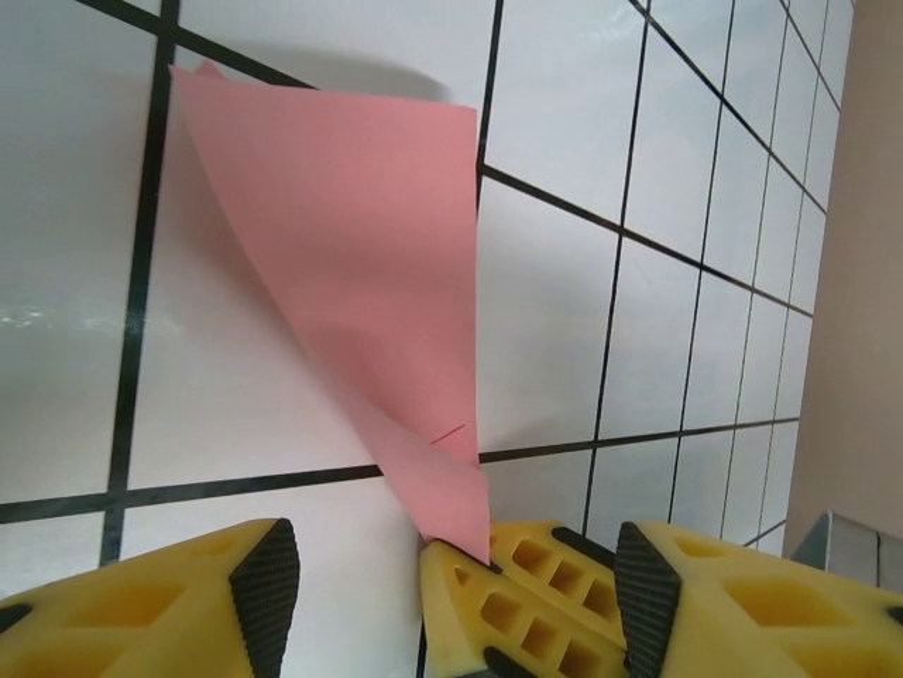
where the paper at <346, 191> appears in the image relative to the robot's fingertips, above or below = above
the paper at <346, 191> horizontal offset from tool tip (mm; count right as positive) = -29
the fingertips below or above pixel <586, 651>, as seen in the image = above
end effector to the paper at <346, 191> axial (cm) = 8
